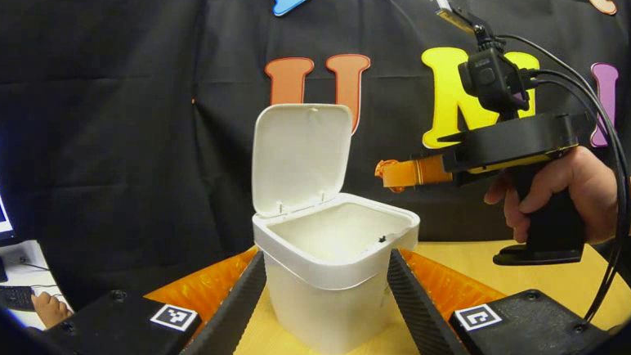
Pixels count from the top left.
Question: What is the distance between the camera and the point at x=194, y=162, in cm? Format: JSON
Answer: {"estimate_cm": 83.3}

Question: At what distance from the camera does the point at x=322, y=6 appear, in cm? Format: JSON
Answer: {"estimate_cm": 63.3}

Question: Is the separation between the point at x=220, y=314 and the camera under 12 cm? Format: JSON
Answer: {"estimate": true}

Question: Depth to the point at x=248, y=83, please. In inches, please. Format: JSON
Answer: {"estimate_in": 29.4}

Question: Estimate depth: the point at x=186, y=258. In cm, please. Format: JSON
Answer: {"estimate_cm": 84.7}

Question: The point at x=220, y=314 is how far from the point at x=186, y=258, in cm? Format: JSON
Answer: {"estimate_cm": 92.5}

